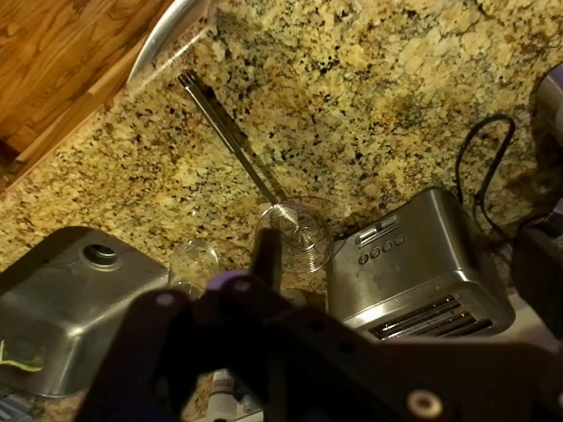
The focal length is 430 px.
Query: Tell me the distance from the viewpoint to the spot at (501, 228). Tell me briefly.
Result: It's 77.3 centimeters away.
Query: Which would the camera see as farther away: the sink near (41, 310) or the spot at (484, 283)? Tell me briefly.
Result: The sink near (41, 310) is more distant.
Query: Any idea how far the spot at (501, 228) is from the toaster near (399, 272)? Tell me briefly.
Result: approx 26.9 centimeters
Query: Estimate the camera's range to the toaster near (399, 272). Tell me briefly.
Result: Somewhere near 64.9 centimeters.
